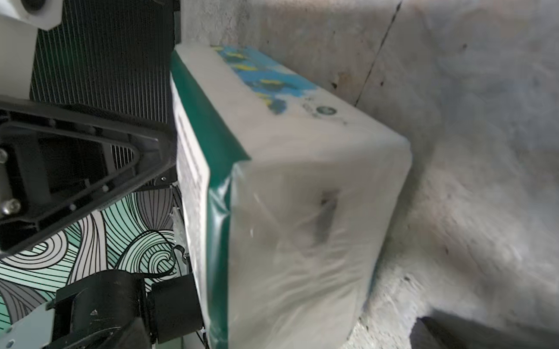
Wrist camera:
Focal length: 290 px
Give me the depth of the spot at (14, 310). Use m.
~0.56m
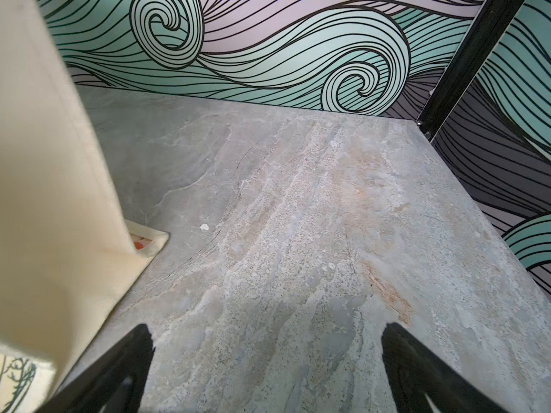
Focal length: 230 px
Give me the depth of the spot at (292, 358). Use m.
~0.16m
